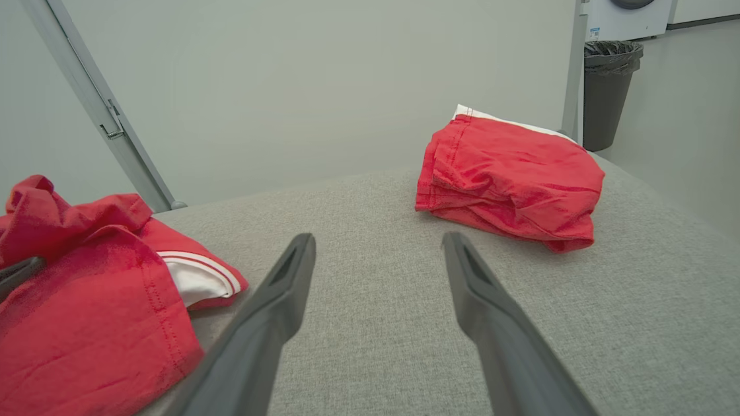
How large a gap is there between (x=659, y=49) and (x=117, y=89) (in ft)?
8.66

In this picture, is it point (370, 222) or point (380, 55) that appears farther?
point (380, 55)

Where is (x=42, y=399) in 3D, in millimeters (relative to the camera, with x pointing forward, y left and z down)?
(165, 180, 105)

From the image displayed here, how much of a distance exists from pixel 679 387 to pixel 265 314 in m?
0.21

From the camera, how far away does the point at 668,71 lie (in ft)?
5.29

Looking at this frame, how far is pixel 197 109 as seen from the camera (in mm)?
676

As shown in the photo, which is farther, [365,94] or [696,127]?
[696,127]

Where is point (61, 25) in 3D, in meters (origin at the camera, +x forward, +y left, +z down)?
(0.581, 0.574, -0.342)

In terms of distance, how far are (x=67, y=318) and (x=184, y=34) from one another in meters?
0.59

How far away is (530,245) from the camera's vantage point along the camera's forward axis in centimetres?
25.4

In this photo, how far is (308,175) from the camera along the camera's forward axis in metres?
0.76

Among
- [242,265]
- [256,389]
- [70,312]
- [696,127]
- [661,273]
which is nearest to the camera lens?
[256,389]

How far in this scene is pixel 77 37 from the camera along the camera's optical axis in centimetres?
59.5

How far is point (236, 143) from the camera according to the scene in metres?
0.72

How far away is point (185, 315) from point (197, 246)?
0.226 ft

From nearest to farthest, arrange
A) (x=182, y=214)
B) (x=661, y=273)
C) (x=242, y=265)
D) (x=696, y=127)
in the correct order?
(x=661, y=273), (x=242, y=265), (x=182, y=214), (x=696, y=127)

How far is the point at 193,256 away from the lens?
237 millimetres

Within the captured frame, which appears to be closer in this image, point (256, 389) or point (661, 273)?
point (256, 389)

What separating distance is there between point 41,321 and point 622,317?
353 millimetres

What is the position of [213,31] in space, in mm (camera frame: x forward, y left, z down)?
(603, 290, -327)

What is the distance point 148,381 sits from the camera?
0.610ft

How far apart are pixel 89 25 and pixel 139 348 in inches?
27.33

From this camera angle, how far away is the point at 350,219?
1.071ft
